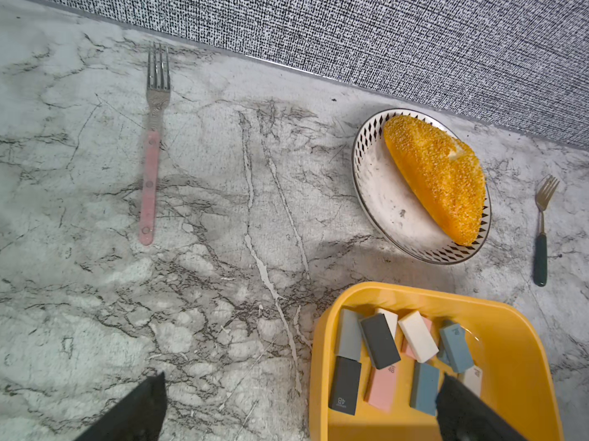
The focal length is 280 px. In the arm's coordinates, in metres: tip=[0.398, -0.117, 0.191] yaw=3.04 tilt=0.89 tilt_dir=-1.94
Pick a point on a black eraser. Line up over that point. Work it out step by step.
Black eraser: at (379, 340)
Going straight down, the gripper lands at: (235, 364)
Offset right in the picture ≈ 0.128 m
Offset up in the picture ≈ 0.019 m
Picture right, in the arm's axes = (cos(yaw), sin(yaw)) = (cos(3.04), sin(3.04)) = (-0.995, 0.101)
Picture up, in the arm's axes = (-sin(yaw), cos(yaw)) = (-0.101, -0.995)
Move = offset right × picture right + offset up × picture up = 0.128 × (-0.995, 0.101) + 0.019 × (-0.101, -0.995) = (-0.129, -0.006) m
Goal = tip + move = (0.398, -0.117) + (-0.129, -0.006) = (0.269, -0.123) m
Distance to move = √((-0.129)² + (-0.006)²) = 0.129 m
Lined up before moving (within 0.02 m)? 0.129 ≥ 0.02, so no
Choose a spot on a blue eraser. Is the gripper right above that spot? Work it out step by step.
Blue eraser: at (426, 373)
Going straight down, the gripper lands at: (235, 364)
Offset right in the picture ≈ 0.195 m
Offset up in the picture ≈ -0.011 m
Picture right, in the arm's axes = (cos(yaw), sin(yaw)) = (cos(3.04), sin(3.04)) = (-0.995, 0.101)
Picture up, in the arm's axes = (-sin(yaw), cos(yaw)) = (-0.101, -0.995)
Move = offset right × picture right + offset up × picture up = 0.195 × (-0.995, 0.101) + (-0.011) × (-0.101, -0.995) = (-0.193, 0.031) m
Goal = tip + move = (0.398, -0.117) + (-0.193, 0.031) = (0.205, -0.086) m
Distance to move = √((-0.193)² + 0.031²) = 0.195 m
Lined up (within 0.02 m)? 0.195 ≥ 0.02, so no
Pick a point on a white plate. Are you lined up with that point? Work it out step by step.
White plate: at (392, 207)
Going straight down, the gripper lands at: (235, 364)
Offset right in the picture ≈ 0.180 m
Offset up in the picture ≈ 0.165 m
Picture right, in the arm's axes = (cos(yaw), sin(yaw)) = (cos(3.04), sin(3.04)) = (-0.995, 0.101)
Picture up, in the arm's axes = (-sin(yaw), cos(yaw)) = (-0.101, -0.995)
Move = offset right × picture right + offset up × picture up = 0.180 × (-0.995, 0.101) + 0.165 × (-0.101, -0.995) = (-0.196, -0.146) m
Goal = tip + move = (0.398, -0.117) + (-0.196, -0.146) = (0.202, -0.263) m
Distance to move = √((-0.196)² + (-0.146)²) = 0.244 m
Lined up (within 0.02 m)? 0.244 ≥ 0.02, so no
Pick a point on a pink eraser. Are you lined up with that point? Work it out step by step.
Pink eraser: at (382, 388)
Going straight down, the gripper lands at: (235, 364)
Offset right in the picture ≈ 0.141 m
Offset up in the picture ≈ -0.023 m
Picture right, in the arm's axes = (cos(yaw), sin(yaw)) = (cos(3.04), sin(3.04)) = (-0.995, 0.101)
Picture up, in the arm's axes = (-sin(yaw), cos(yaw)) = (-0.101, -0.995)
Move = offset right × picture right + offset up × picture up = 0.141 × (-0.995, 0.101) + (-0.023) × (-0.101, -0.995) = (-0.138, 0.037) m
Goal = tip + move = (0.398, -0.117) + (-0.138, 0.037) = (0.260, -0.080) m
Distance to move = √((-0.138)² + 0.037²) = 0.143 m
Lined up (within 0.02 m)? 0.143 ≥ 0.02, so no
